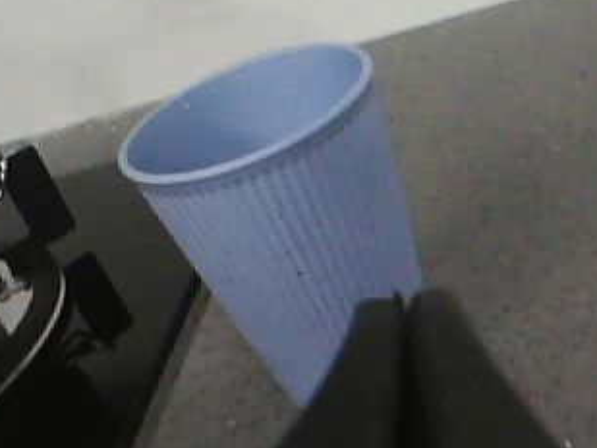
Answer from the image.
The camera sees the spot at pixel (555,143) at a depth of 42 centimeters.
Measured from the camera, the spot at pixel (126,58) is 65 centimeters away.
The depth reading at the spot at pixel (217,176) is 26 centimeters.
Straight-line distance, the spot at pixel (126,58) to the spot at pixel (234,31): 8 centimeters.
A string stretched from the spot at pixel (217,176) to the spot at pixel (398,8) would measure 37 centimeters.
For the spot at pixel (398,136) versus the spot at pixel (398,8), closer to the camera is the spot at pixel (398,136).
